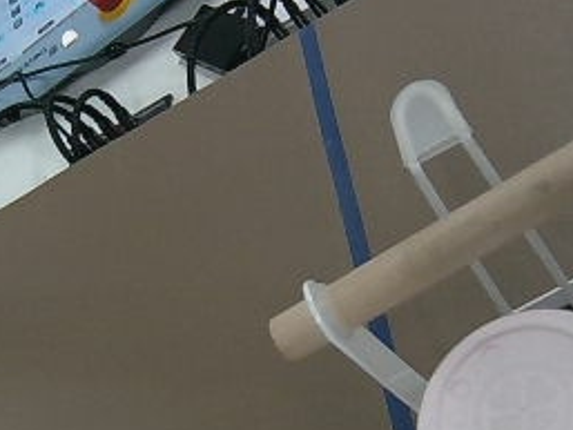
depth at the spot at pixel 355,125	0.529 meters.
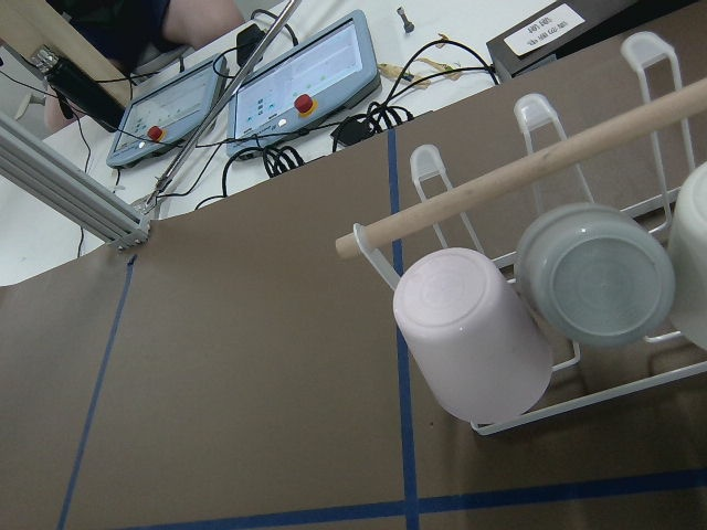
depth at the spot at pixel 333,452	0.420 meters.
